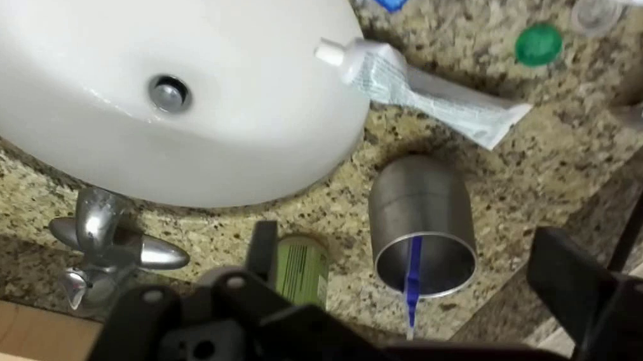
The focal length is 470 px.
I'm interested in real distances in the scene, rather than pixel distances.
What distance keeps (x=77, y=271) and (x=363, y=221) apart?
0.994ft

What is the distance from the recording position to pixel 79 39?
412 millimetres

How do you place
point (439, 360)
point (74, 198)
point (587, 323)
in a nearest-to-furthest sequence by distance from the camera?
1. point (439, 360)
2. point (587, 323)
3. point (74, 198)

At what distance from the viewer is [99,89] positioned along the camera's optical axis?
44.6cm

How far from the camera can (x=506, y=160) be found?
0.451m

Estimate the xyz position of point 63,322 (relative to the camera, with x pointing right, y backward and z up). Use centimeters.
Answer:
(-28.7, -51.8, -15.9)

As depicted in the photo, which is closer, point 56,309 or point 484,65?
point 484,65

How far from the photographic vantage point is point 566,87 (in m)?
0.395

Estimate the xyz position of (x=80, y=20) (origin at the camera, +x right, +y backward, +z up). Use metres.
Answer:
(-0.205, -0.399, 0.136)

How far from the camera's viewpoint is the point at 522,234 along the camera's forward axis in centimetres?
51.0

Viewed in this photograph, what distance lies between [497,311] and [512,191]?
0.174 m

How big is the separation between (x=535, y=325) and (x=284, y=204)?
0.292 metres

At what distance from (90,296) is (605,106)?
51.3cm

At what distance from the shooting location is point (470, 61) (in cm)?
38.7

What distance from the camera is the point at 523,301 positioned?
51.8cm

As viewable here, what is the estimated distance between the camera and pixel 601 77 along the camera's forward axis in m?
0.386

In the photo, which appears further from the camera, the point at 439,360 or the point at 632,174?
the point at 632,174

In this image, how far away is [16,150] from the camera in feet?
1.633

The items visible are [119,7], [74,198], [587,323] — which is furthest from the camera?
[74,198]

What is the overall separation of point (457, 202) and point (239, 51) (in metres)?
0.229

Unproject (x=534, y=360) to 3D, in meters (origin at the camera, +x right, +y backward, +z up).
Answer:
(0.042, -0.092, -0.036)

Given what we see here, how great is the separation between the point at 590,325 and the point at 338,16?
0.999 ft
